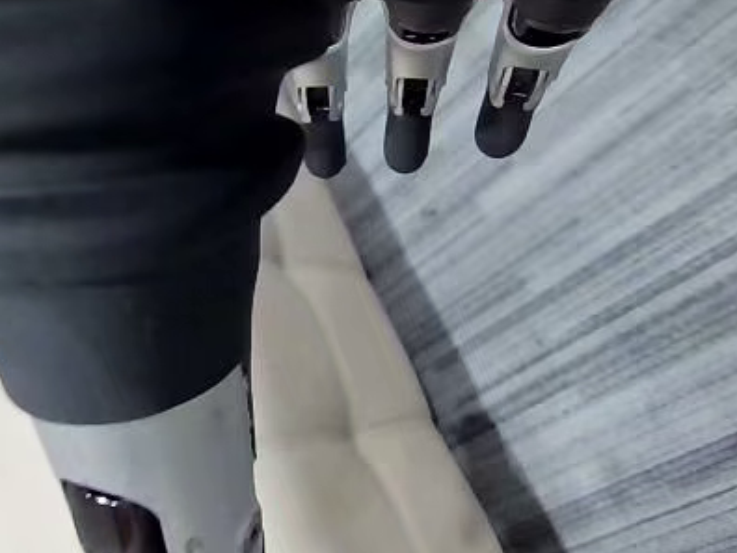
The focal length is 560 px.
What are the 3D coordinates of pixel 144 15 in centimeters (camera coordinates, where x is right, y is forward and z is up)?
(-1.7, 4.2, 2.0)

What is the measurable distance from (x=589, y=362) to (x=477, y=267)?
17.4cm

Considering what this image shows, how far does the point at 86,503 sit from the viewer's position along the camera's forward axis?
0.062 metres

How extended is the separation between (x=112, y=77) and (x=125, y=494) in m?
0.045

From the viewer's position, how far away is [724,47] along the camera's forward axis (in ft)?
1.974

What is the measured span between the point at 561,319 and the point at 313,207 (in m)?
0.366

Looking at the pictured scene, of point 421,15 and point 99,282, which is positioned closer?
point 99,282

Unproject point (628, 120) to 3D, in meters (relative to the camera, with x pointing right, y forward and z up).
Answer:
(0.285, 0.645, 0.173)

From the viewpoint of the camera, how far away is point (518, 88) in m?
0.149

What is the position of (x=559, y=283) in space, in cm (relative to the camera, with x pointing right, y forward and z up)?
(21.7, 66.3, -0.9)

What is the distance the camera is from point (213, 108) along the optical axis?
49 mm

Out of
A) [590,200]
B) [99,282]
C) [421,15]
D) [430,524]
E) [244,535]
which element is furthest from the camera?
[590,200]

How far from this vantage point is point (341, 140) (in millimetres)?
163

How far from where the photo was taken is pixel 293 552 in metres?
0.407

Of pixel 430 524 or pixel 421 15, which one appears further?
pixel 430 524

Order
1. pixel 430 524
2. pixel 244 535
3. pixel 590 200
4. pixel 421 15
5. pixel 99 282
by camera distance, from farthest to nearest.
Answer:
1. pixel 590 200
2. pixel 430 524
3. pixel 421 15
4. pixel 244 535
5. pixel 99 282

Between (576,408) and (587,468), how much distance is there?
0.062m

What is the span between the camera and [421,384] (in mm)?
747

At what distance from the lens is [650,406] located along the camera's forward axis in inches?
23.31

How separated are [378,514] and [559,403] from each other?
0.262 metres

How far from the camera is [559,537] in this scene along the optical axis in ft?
2.043
